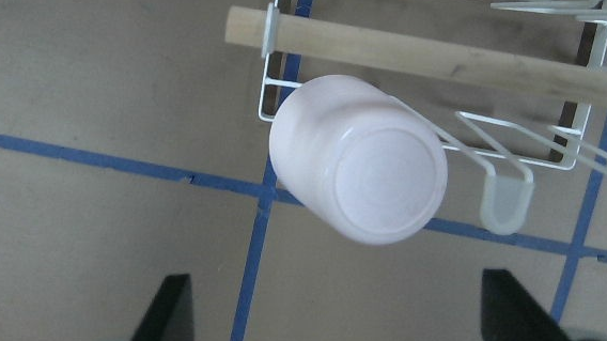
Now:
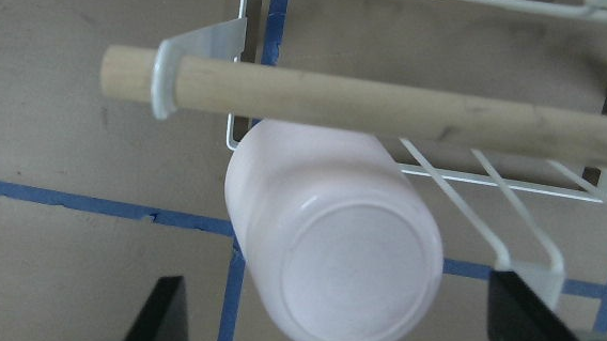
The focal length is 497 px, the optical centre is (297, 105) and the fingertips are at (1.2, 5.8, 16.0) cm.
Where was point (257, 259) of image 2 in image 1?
[314, 173]
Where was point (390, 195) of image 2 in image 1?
[412, 123]
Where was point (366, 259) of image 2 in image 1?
[394, 169]
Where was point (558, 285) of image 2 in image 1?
[529, 195]
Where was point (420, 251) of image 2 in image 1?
[432, 165]
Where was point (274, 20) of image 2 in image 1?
[301, 12]
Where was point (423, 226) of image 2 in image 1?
[435, 147]
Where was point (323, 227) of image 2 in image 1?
[364, 145]
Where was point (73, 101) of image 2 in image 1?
[127, 76]
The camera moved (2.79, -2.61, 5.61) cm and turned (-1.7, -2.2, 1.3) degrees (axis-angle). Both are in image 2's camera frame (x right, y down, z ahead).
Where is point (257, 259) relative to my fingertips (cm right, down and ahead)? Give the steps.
Match in image 1: (314, 173)
Lens distortion: small
Without the rotation = (314, 173) rotated by (1.7, 2.2, -1.3) degrees = (334, 158)
Parallax in y = 158 - 259 = -101 px
Pixels from centre = 158 - 105 = 53 px
Depth = (focal length * move down - pixels from centre * move ahead) / parallax = (497 * (-2.61) - 53 * 5.61) / (-101) = (-1297.17 - 297.33) / (-101) = -1594.5 / (-101) = 15.8 cm
Right of the camera = (x - centre x) * depth / focal length = (257 - 297) * 15.8 / 497 = -1.3 cm
Down from the camera = (y - centre y) * depth / focal length = (259 - 105) * 15.8 / 497 = 4.9 cm
From the fingertips = (right, down, depth) - fingertips = (-1.3, 4.9, 15.8) - (1.2, 5.8, 16.0) = (-2.5, -0.9, -0.2) cm
Between the fingers? maybe
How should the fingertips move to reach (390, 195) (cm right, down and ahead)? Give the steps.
Match in image 1: (412, 123)
Lens distortion: small
Without the rotation = (412, 123) rotated by (1.7, 2.2, -1.3) degrees = (432, 105)
Parallax in y = 105 - 195 = -90 px
Pixels from centre = 105 - 105 = 0 px
Depth = (focal length * move down - pixels from centre * move ahead) / parallax = (497 * (-2.61) - 0 * 5.61) / (-90) = (-1297.17 - 0) / (-90) = -1297.17 / (-90) = 14.4 cm
Right of the camera = (x - centre x) * depth / focal length = (390 - 297) * 14.4 / 497 = 2.7 cm
Down from the camera = (y - centre y) * depth / focal length = (195 - 105) * 14.4 / 497 = 2.6 cm
From the fingertips = (right, down, depth) - fingertips = (2.7, 2.6, 14.4) - (1.2, 5.8, 16.0) = (1.5, -3.2, -1.6) cm
Between the fingers? no
